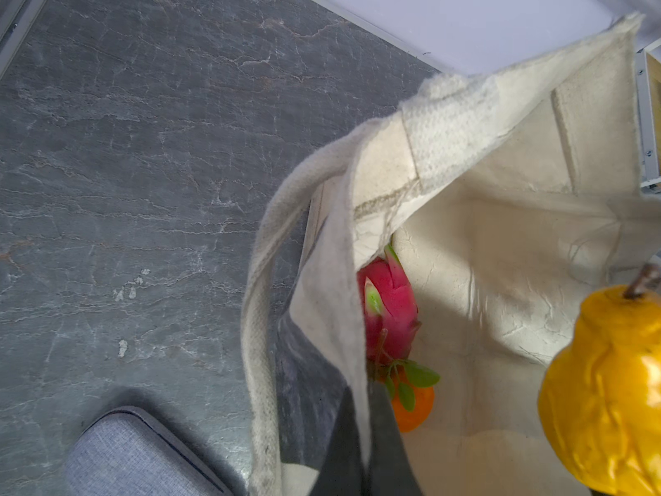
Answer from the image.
- Along the viewing direction, how far away is the point at column 52, row 315?
- 10.9 in
- Tell me the distance from the viewpoint to the point at column 647, row 331.
- 3.6 in
- depth from camera for the point at column 225, row 127
- 13.6 in
- I'd like the distance from the camera to the point at column 434, row 404.
- 11.9 in
- For the point at column 95, row 45 and the point at column 304, row 60, which is farther from the camera?
- the point at column 304, row 60
